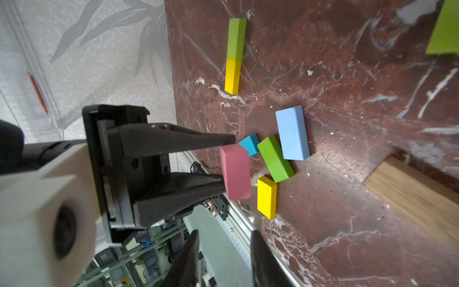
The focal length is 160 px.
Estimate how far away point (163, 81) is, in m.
0.60
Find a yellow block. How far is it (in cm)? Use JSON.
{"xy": [266, 185], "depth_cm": 25.6}
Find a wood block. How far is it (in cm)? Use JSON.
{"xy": [413, 193], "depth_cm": 12.1}
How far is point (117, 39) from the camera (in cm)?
48.1
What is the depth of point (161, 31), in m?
0.53
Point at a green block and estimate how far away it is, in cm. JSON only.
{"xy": [279, 168], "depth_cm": 22.5}
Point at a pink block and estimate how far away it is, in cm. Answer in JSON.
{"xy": [233, 153], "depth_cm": 9.7}
